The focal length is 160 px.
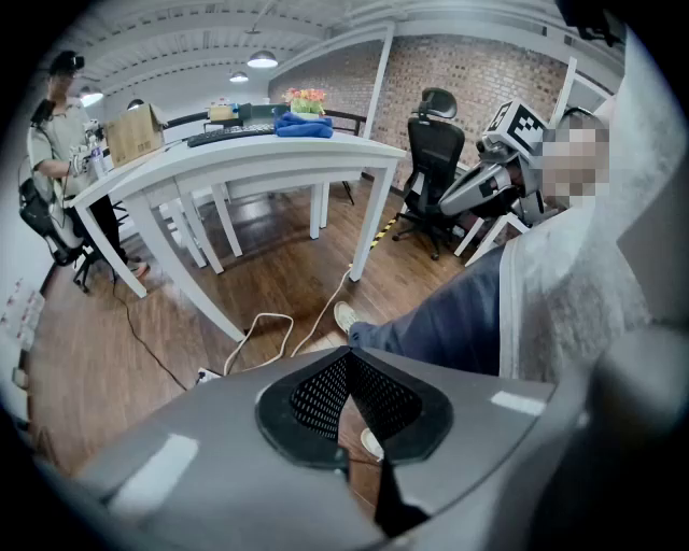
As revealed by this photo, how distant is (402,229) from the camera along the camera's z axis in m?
1.593

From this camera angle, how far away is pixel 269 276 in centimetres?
96.8

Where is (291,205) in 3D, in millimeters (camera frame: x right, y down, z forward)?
(-589, -711, 1594)

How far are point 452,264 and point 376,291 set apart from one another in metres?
0.888

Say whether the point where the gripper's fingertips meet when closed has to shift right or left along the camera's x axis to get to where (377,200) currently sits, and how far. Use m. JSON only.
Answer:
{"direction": "right", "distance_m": 0.119}

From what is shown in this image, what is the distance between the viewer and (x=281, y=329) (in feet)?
2.498

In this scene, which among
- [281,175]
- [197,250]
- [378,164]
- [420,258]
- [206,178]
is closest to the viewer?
[206,178]

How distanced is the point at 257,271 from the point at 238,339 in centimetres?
45.5

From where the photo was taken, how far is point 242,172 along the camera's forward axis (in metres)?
0.283

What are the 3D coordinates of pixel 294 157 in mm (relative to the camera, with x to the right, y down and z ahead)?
(-120, -263, 318)

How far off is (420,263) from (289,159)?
1.236 metres

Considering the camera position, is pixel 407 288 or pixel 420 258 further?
pixel 420 258

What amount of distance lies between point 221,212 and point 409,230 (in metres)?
1.468

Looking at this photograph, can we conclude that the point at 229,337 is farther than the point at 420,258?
No

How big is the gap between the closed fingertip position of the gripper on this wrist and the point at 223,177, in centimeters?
40.1

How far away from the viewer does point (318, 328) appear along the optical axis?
0.800 m

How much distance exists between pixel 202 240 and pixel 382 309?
109.5 cm

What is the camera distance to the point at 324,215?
1.316 meters

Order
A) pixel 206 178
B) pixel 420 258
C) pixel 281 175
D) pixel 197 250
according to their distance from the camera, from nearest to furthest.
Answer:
1. pixel 206 178
2. pixel 281 175
3. pixel 197 250
4. pixel 420 258

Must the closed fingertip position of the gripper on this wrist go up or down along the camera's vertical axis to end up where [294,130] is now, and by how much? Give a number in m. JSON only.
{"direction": "up", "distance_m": 0.420}

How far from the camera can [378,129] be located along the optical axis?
193.9cm

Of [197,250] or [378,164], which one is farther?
[197,250]

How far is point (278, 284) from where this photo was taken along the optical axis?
93.8cm

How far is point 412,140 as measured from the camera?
0.937 metres

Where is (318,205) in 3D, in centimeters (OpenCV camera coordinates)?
(-20.3, -47.3, 108.3)

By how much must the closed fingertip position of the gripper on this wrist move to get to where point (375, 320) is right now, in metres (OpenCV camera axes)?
(0.151, 0.219, 0.779)

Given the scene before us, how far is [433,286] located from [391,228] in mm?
726
